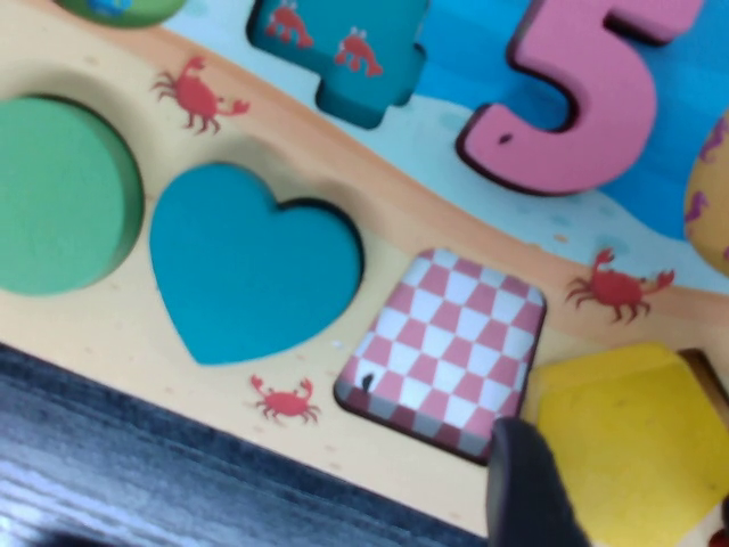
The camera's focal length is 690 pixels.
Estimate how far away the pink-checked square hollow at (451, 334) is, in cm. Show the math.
Real size: about 2.8 cm
Edge pixels: (411, 435), (480, 265)
Apparent size = sqrt((480 - 411)^2 + (435 - 265)^2) = 183 px
Depth = focal length * real size / apparent size = 690 * 2.8 / 183 = 10.6 cm
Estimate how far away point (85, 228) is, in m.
0.09
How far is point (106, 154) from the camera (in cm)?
9.1
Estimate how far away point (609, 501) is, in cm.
9.5
